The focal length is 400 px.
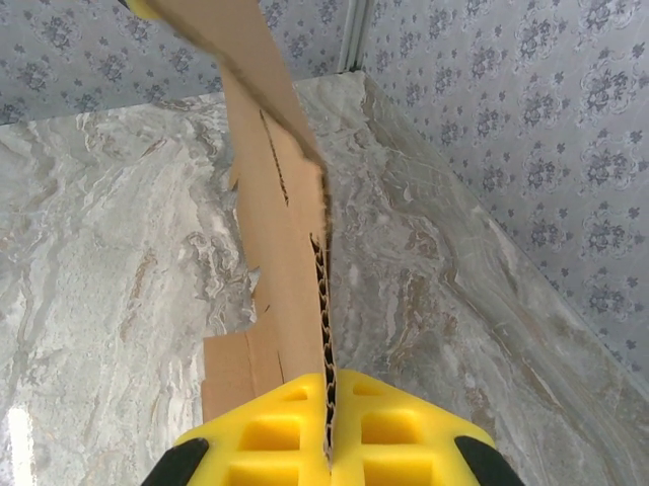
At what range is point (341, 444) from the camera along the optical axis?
62mm

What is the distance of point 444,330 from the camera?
1.616 ft

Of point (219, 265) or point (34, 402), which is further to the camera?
point (219, 265)

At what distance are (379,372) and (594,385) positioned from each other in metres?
0.267

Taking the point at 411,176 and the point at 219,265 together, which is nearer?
the point at 219,265

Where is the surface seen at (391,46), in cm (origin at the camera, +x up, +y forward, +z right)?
(37.6, 74.9, 12.6)

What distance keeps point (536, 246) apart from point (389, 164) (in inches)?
10.22

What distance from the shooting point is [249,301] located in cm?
48.1

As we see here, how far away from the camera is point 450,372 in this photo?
0.461 metres

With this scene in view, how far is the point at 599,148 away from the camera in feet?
1.526

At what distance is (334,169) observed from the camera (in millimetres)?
636

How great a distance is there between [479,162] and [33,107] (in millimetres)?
748

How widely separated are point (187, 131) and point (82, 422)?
0.446 meters

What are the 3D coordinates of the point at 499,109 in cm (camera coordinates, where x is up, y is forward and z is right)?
(19.6, 57.6, 25.4)

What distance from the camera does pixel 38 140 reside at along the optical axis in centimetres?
59.1

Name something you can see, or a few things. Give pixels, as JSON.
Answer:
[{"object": "brown die-cut corrugated-cardboard paper box", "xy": [289, 273]}]

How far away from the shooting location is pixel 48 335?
0.425 meters

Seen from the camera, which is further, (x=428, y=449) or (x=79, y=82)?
(x=79, y=82)
